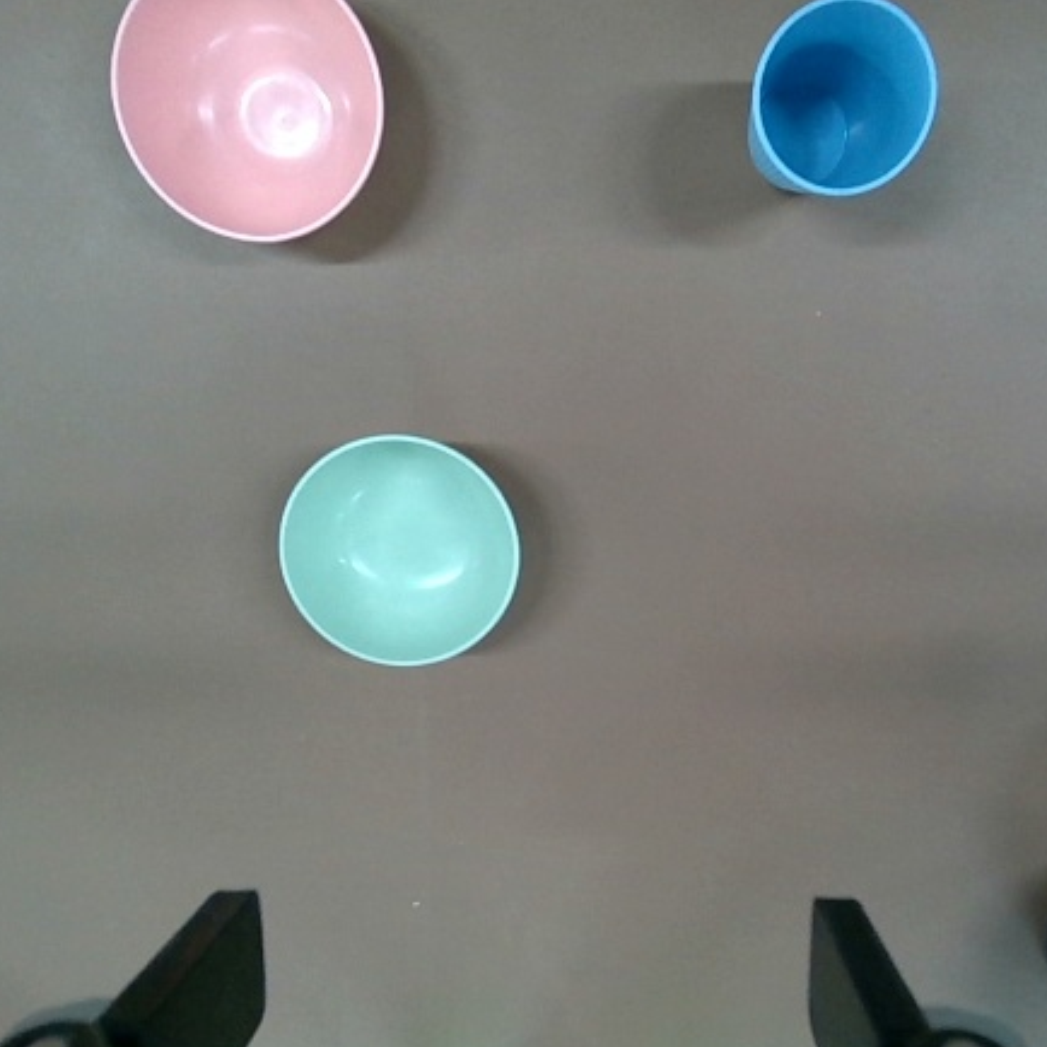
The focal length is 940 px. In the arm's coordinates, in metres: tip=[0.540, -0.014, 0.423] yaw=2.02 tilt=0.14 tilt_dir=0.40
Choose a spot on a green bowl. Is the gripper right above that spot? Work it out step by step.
Green bowl: pixel (399, 544)
Spot straight below the gripper: (586, 499)
Offset right in the picture ≈ -0.118 m
Offset up in the picture ≈ -0.026 m
Picture right, in the arm's axes = (cos(yaw), sin(yaw)) = (cos(2.02), sin(2.02)) = (-0.434, 0.901)
Picture up, in the arm's axes = (-sin(yaw), cos(yaw)) = (-0.901, -0.434)
Move = offset right × picture right + offset up × picture up = -0.118 × (-0.434, 0.901) + (-0.026) × (-0.901, -0.434) = (0.075, -0.095) m
Goal = tip + move = (0.540, -0.014) + (0.075, -0.095) = (0.615, -0.109) m
Distance to move = √(0.075² + (-0.095)²) = 0.121 m
Lined up (within 0.02 m)? 0.121 ≥ 0.02, so no
